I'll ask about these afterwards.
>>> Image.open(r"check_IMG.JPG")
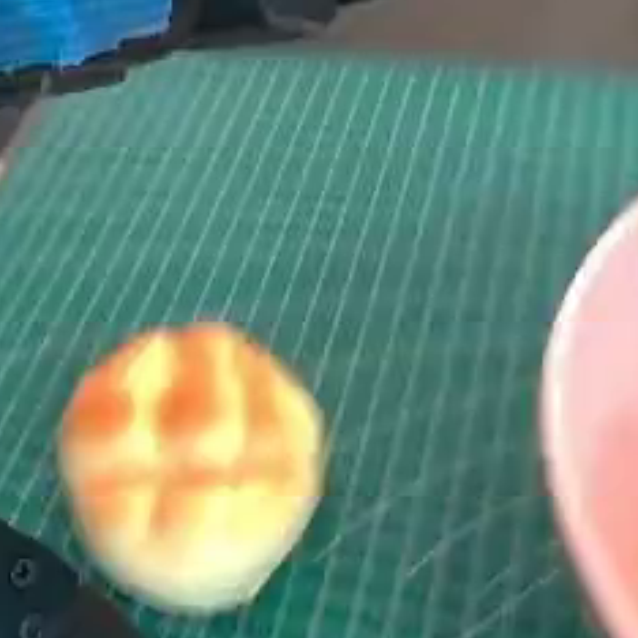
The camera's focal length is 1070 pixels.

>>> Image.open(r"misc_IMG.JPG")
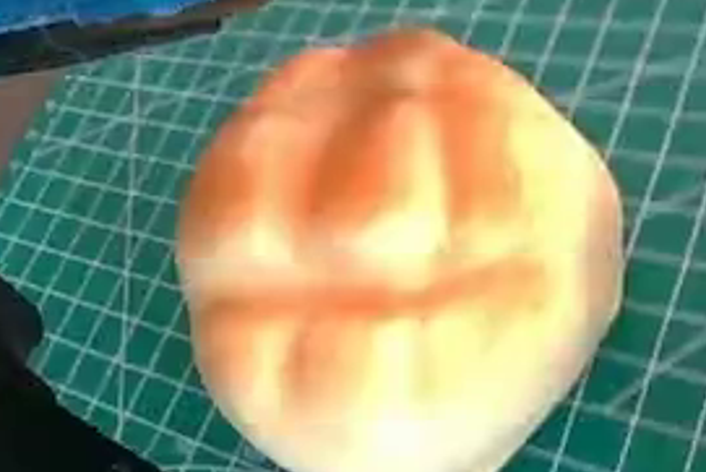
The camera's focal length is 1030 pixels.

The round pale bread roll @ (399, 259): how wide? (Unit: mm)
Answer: Approximately 72 millimeters
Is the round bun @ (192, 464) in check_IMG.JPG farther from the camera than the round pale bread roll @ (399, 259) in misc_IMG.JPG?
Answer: Yes
